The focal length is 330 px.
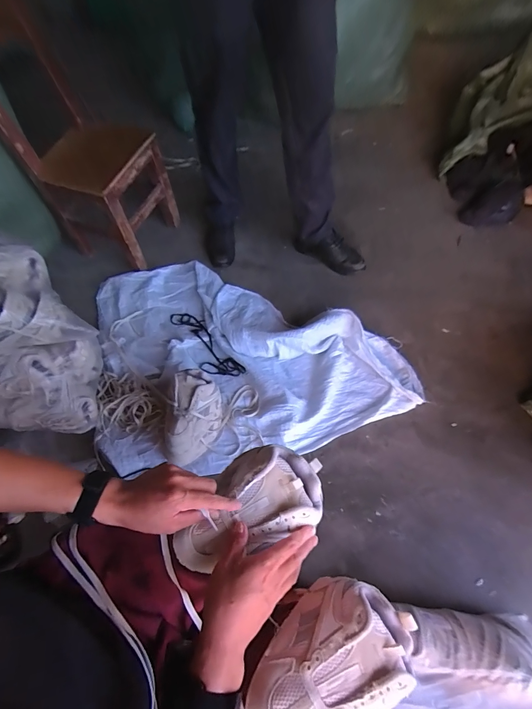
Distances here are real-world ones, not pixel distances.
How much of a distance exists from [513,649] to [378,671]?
0.465 m

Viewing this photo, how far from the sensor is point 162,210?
117.6cm

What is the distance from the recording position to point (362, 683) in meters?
0.310

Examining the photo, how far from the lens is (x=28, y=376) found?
29.72 inches

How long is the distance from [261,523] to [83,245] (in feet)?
3.677

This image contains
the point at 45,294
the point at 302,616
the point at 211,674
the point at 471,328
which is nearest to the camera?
the point at 211,674

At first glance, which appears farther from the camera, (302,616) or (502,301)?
(502,301)

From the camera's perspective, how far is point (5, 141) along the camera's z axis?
84.5 cm

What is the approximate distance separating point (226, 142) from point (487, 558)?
126.7cm

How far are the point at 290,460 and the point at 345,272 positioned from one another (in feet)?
2.895

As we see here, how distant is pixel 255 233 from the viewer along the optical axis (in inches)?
48.54

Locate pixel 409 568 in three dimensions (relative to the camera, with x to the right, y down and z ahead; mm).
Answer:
(354, 538, 753)

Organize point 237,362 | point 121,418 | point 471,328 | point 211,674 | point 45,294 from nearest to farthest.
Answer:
1. point 211,674
2. point 45,294
3. point 121,418
4. point 237,362
5. point 471,328

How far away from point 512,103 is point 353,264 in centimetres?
74.6

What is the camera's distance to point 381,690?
305mm

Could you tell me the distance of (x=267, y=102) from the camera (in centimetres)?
113.0

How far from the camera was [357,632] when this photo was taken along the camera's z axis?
0.327 meters

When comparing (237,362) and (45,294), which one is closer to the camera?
(45,294)

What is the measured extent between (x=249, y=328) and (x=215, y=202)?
45.9 centimetres

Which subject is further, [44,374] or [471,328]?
[471,328]

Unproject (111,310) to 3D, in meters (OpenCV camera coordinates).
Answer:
(-0.518, -0.131, 1.094)

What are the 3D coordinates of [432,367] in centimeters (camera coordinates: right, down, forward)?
(50.8, 5.6, 105.2)

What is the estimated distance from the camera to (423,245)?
1247 mm
